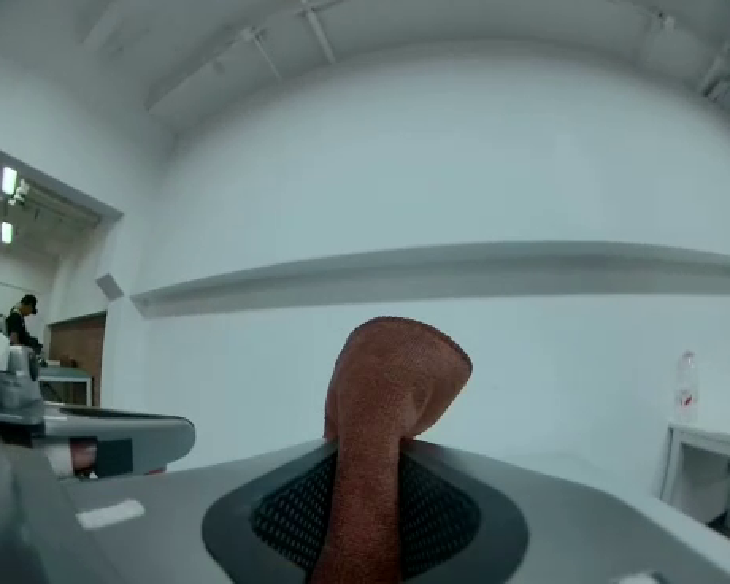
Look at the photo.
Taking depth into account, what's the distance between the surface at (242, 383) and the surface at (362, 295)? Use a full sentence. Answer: A straight line from the surface at (242, 383) to the surface at (362, 295) would be 70 cm long.
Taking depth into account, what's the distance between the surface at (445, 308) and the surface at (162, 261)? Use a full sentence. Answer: A straight line from the surface at (445, 308) to the surface at (162, 261) would be 159 cm long.
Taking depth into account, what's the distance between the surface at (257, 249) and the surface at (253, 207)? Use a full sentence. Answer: A straight line from the surface at (257, 249) to the surface at (253, 207) would be 25 cm long.
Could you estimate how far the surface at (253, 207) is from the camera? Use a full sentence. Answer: The estimated depth of the surface at (253, 207) from the camera is 107 cm.
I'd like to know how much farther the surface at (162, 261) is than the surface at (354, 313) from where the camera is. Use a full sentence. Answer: In this image, the surface at (162, 261) is behind the surface at (354, 313) by roughly 28 cm.
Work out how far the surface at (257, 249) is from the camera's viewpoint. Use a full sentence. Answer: The camera is separated from the surface at (257, 249) by 98 cm.
